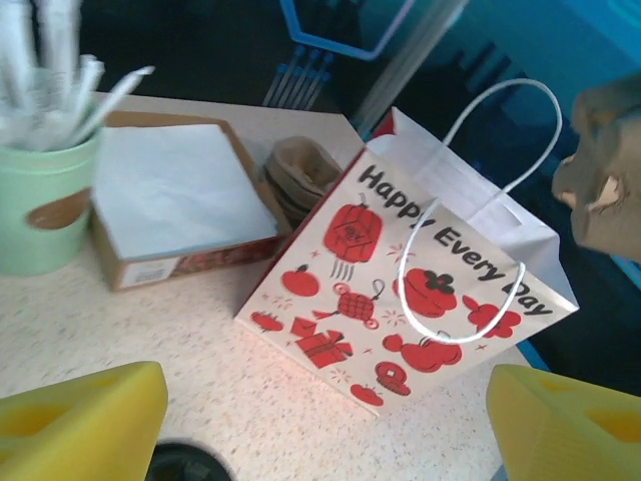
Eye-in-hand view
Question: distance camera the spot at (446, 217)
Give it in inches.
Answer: Roughly 11.5 inches from the viewpoint.

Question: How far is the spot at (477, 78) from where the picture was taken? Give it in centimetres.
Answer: I'd say 74.7 centimetres.

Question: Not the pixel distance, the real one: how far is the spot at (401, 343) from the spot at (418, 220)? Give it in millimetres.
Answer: I get 157 millimetres.

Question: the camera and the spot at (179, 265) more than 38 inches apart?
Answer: No

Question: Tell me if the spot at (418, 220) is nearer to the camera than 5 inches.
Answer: No

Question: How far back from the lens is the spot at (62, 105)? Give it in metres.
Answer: Maybe 0.319 metres.

